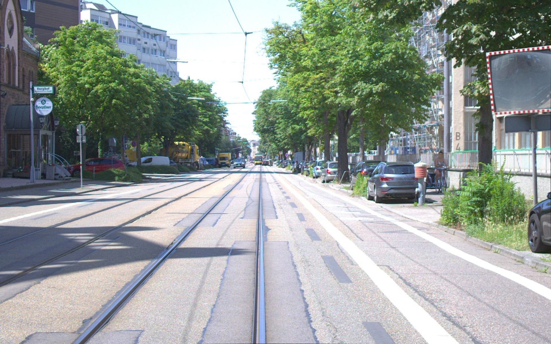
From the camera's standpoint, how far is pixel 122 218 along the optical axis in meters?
23.4

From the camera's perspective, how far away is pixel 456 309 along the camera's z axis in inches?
393

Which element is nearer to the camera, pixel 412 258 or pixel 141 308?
pixel 141 308

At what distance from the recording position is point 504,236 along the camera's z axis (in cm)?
1762

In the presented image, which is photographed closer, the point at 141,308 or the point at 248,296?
the point at 141,308

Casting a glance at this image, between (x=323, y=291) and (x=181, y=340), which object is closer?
(x=181, y=340)

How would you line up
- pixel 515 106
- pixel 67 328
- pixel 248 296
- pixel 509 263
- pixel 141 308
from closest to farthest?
pixel 67 328 < pixel 141 308 < pixel 248 296 < pixel 509 263 < pixel 515 106

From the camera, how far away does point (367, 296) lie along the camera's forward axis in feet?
35.8

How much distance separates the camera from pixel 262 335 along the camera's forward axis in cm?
862

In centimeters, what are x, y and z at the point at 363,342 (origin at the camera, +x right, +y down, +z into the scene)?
(75, 144, 816)

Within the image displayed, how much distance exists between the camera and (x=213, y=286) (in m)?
11.6

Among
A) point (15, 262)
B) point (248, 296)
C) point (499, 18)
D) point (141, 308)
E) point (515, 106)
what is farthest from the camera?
point (499, 18)

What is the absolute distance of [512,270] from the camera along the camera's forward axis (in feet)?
45.2

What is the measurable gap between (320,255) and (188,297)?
187 inches

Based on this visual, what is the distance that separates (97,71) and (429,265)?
54582 millimetres

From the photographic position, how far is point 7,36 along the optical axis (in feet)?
182

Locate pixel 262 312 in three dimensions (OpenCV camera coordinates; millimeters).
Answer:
(-107, 1422, 9742)

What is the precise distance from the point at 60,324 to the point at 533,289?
18.7 feet

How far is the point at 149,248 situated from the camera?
16.1 meters

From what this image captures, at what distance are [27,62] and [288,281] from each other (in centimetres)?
5057

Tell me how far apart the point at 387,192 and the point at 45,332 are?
25.9 metres

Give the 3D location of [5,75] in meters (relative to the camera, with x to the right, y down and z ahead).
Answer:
(-15.15, -5.20, 55.46)

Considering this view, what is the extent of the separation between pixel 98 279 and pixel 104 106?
54.6 metres
